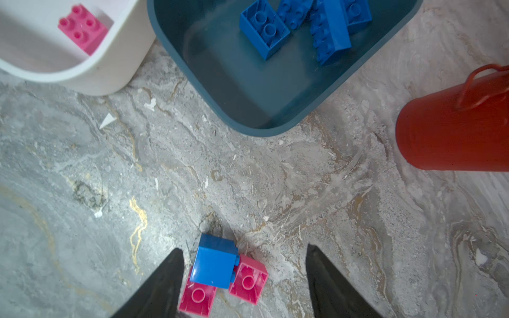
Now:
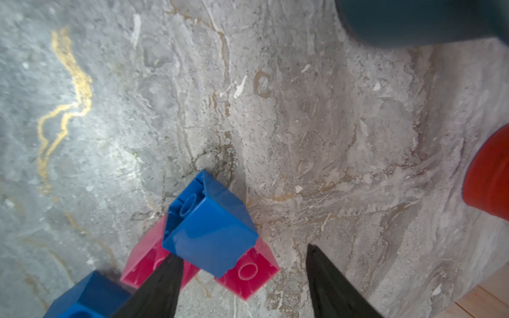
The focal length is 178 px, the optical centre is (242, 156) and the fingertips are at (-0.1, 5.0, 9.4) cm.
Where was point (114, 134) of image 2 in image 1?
[159, 230]
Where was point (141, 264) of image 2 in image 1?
[186, 297]
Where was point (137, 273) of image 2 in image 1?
[186, 303]
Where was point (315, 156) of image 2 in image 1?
[266, 195]
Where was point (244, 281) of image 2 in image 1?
[250, 290]
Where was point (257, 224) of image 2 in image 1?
[250, 251]
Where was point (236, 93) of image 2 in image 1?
[205, 185]
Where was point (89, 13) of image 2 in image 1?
[139, 187]
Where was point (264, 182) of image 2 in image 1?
[241, 223]
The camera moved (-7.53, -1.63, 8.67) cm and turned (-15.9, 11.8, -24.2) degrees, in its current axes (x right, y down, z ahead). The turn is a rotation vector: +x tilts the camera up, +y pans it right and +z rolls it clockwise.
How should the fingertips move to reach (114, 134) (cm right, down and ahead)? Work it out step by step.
In image 1: (159, 230)
Lens distortion: small, but non-square pixels can throw off triangulation
Estimated depth: about 9.2 cm
Right of the camera = (x - centre x) * depth / focal length = (114 - 242) * 9.2 / 178 = -6.6 cm
Down from the camera = (y - centre y) * depth / focal length = (134 - 156) * 9.2 / 178 = -1.1 cm
From the fingertips = (right, down, depth) - fingertips = (-6.6, -1.1, 9.2) - (-0.1, 5.0, 9.4) = (-6.5, -6.1, -0.2) cm
Between the fingers? no
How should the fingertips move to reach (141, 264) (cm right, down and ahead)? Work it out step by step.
In image 1: (186, 297)
Lens distortion: small, but non-square pixels can throw off triangulation
Estimated depth: about 9.3 cm
Right of the camera: about -5.3 cm
Down from the camera: about 5.3 cm
From the fingertips = (right, down, depth) - fingertips = (-5.3, 5.3, 9.3) - (-0.1, 5.0, 9.4) = (-5.2, 0.3, -0.1) cm
Between the fingers? no
